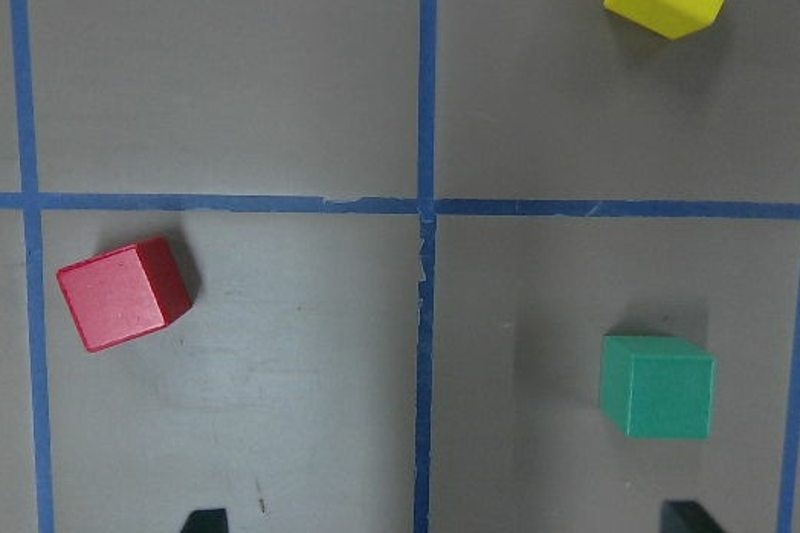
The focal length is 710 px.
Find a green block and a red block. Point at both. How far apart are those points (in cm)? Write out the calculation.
Green block: pixel (657, 379), depth ≈ 39.9 cm
Red block: pixel (127, 293), depth ≈ 38.2 cm
Offset across the image ≈ 29.6 cm
Depth offset = 39.9 − 38.2 = 1.7 cm
Distance = √(offset across the image² + depth offset²) = √(29.6² + 1.7²) = 29.6 cm
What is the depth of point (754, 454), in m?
0.457
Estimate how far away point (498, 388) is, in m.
0.447
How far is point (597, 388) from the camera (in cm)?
44.9
